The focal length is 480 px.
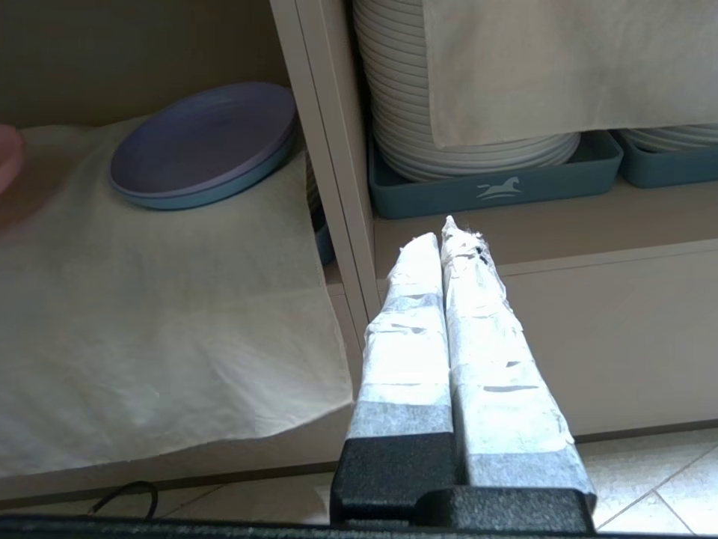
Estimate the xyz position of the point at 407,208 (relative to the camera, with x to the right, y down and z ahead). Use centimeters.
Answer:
(5.0, -6.2, 48.9)

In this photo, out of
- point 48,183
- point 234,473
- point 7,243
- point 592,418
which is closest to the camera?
point 7,243

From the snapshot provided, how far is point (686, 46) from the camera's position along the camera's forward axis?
0.37 meters

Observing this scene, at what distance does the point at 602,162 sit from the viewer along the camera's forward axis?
45.0 cm

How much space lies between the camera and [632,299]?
45.6 cm

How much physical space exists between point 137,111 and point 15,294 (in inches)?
12.44

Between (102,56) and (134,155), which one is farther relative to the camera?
(102,56)

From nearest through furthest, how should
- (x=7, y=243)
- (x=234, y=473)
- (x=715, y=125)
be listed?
(x=715, y=125)
(x=7, y=243)
(x=234, y=473)

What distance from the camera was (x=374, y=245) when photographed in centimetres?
46.7

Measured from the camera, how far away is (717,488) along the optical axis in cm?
58.5

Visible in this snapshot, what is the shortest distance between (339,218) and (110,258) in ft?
0.72

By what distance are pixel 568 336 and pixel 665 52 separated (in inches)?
10.91

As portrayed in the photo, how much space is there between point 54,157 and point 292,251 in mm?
322

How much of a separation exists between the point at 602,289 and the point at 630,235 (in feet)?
0.19

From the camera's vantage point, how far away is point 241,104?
21.22 inches

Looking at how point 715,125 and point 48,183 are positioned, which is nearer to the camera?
point 715,125

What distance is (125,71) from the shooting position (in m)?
0.65

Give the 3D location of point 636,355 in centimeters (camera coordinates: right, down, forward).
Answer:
(31.1, 9.7, 51.6)

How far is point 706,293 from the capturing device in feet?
1.48

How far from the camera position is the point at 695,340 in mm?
502

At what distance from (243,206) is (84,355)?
21.3 centimetres

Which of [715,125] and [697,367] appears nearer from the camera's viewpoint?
[715,125]

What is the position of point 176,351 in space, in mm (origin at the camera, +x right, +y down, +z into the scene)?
(-174, 79, 478)
